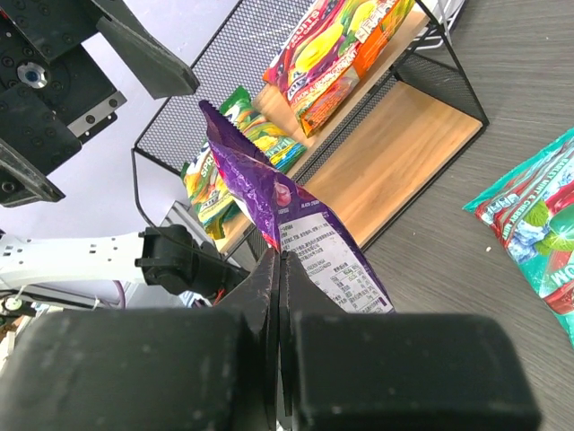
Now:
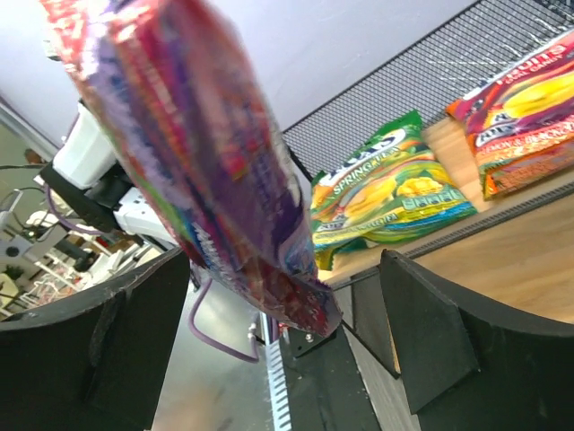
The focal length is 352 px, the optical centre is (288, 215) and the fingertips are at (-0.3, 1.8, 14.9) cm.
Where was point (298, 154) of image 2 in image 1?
[160, 157]
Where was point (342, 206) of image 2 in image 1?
[212, 183]
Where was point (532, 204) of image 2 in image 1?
[339, 129]
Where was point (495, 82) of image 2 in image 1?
[285, 48]
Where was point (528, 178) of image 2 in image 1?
[328, 111]
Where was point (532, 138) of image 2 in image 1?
[318, 83]
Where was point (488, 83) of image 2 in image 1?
[282, 50]
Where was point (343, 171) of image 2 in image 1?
[203, 156]
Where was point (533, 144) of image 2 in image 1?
[320, 87]
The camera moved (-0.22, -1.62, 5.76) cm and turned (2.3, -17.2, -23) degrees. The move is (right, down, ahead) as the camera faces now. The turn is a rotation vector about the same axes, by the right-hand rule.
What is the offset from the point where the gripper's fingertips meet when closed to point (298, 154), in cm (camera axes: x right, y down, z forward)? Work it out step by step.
Same point in image 1: (160, 157)
Lens distortion: small
Without the rotation = (160, 157) rotated by (-2.3, 17.2, 23) degrees = (296, 151)
Disparity in y = 151 - 154 = -3 px, too small to triangulate
Depth ≈ 39.9 cm
Right of the camera = (x - centre x) * depth / focal length = (298 - 288) * 39.9 / 352 = 1.1 cm
Down from the camera = (y - centre y) * depth / focal length = (154 - 215) * 39.9 / 352 = -6.9 cm
From the fingertips = (right, down, depth) - fingertips = (1.1, -6.9, 39.9) - (-0.3, 1.8, 14.9) = (1.4, -8.7, 25.0) cm
Between the fingers? no
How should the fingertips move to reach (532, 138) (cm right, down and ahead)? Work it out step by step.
Same point in image 1: (318, 83)
Lens distortion: small
Without the rotation = (318, 83) rotated by (-2.3, 17.2, 23) degrees = (479, 133)
Disparity in x = 479 - 532 = -53 px
Pixels from centre = 479 - 288 = 191 px
Depth = (focal length * move right - pixels from centre * move ahead) / disparity = (352 * (-0.22) - 191 * 5.76) / (-53) = (-77.44 - 1100.16) / (-53) = -1177.6 / (-53) = 22.2 cm
Right of the camera ≈ 15.6 cm
Down from the camera ≈ -4.9 cm
From the fingertips = (right, down, depth) - fingertips = (15.6, -4.9, 22.2) - (-0.3, 1.8, 14.9) = (15.9, -6.7, 7.3) cm
Between the fingers? no
